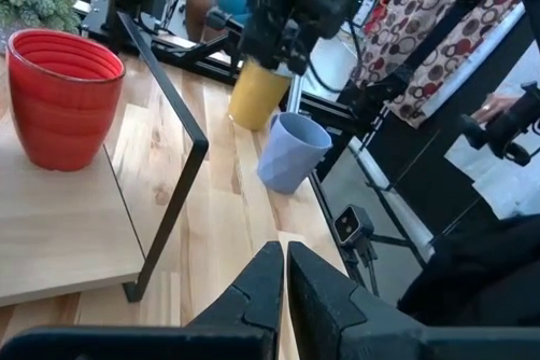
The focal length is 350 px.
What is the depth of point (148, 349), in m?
0.035
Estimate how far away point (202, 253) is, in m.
0.390
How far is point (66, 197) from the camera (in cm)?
31.1
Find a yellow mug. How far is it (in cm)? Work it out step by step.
Location: (258, 92)
Edge pixels: (241, 125), (268, 70)
Span in the image = sqrt((268 - 241)^2 + (125 - 70)^2) = 61 px
Physical span: about 11.3 cm
Depth = focal length * physical span / span in the image = 350 * 11.3 / 61 = 64.8 cm
